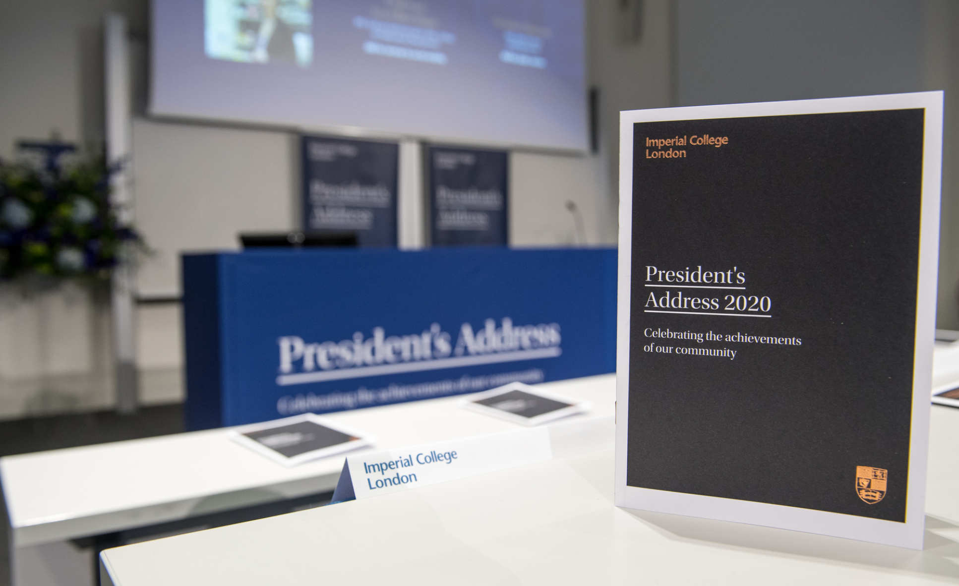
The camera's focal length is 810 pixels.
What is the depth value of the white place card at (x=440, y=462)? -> 772 millimeters
